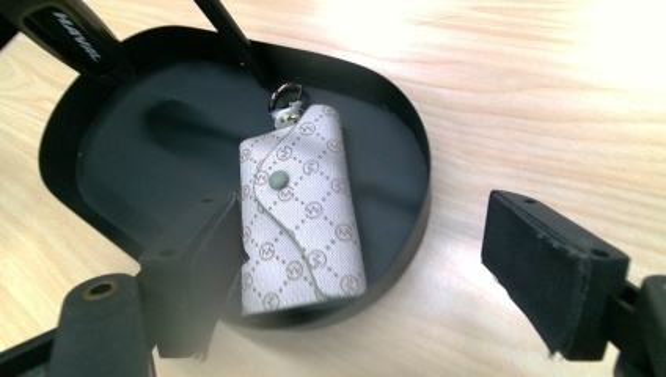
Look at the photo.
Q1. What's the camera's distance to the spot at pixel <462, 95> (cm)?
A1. approximately 20.0cm

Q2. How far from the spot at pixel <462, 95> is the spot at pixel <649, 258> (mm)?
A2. approximately 117mm

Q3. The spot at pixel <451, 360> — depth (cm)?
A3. approximately 14.8cm

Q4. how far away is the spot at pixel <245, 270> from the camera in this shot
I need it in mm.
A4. approximately 170mm

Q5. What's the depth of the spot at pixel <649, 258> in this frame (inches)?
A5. approximately 5.6in

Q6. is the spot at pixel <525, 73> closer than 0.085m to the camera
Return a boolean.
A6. false

